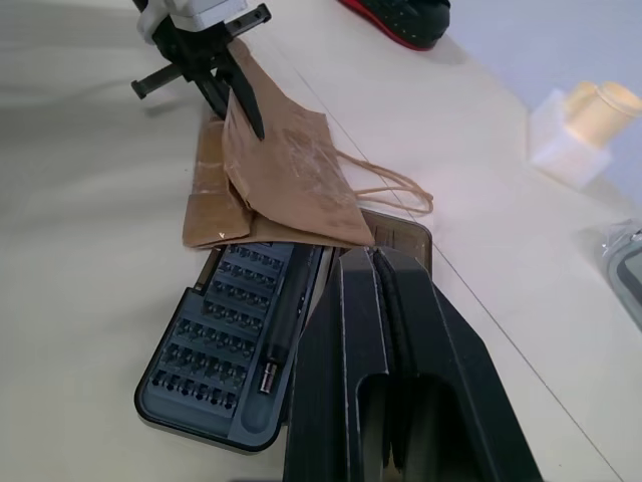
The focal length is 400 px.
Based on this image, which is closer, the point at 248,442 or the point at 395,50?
the point at 248,442

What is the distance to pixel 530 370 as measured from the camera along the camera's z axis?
1.044 ft

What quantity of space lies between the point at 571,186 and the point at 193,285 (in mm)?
539

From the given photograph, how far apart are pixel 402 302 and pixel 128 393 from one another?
0.652 ft

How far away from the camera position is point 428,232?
365 mm

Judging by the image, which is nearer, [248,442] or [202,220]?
[248,442]

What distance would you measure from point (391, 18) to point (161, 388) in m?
0.620

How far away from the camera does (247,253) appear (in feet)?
0.928

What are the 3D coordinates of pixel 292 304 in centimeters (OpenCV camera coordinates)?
(-1.7, 4.4, 27.1)

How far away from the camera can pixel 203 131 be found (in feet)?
1.137

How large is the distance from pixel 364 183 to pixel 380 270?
1.075ft

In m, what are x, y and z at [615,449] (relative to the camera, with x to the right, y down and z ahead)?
(0.224, 0.157, 0.296)

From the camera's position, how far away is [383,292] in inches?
2.86

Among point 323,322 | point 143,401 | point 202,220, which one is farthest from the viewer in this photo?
point 202,220

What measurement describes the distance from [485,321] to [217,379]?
228 millimetres

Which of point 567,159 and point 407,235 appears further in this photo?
point 567,159

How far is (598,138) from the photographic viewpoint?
50.4 cm

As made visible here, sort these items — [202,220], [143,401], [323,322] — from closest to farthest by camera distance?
[323,322]
[143,401]
[202,220]

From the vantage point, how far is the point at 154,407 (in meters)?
0.203

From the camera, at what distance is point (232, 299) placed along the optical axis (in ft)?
0.844

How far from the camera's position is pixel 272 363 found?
24.0 cm

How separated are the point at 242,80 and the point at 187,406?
239 millimetres

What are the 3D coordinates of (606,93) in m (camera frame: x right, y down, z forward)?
(0.351, -0.178, 0.479)
